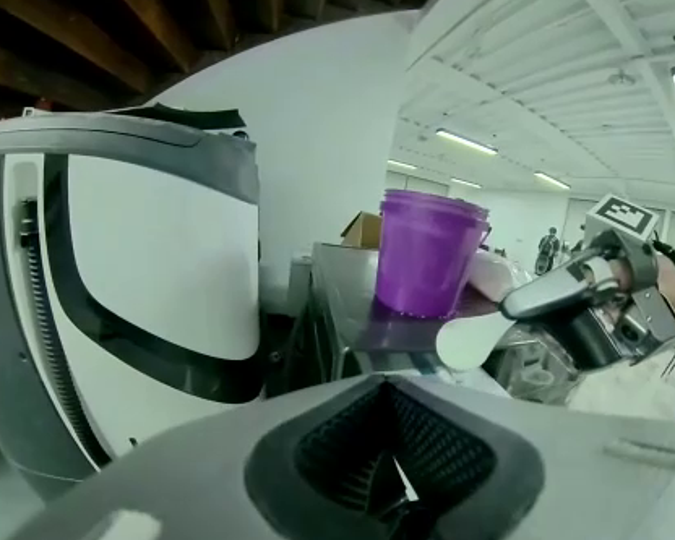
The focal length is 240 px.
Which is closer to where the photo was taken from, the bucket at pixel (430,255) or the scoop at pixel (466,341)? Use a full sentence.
Looking at the bucket at pixel (430,255) and the scoop at pixel (466,341), what sits nearer the lens is the scoop.
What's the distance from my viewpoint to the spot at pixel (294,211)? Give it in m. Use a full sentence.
From where the picture was taken, the spot at pixel (294,211) is about 1.519 m away.
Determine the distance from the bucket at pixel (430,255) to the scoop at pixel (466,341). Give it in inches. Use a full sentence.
The 3D distance between the bucket at pixel (430,255) and the scoop at pixel (466,341) comes to 5.5 in.
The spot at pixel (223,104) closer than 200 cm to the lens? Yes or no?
Yes
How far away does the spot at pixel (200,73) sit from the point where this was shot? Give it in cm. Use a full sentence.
The spot at pixel (200,73) has a depth from the camera of 110.3 cm.
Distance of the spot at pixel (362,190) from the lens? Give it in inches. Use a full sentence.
The camera is separated from the spot at pixel (362,190) by 63.4 in.
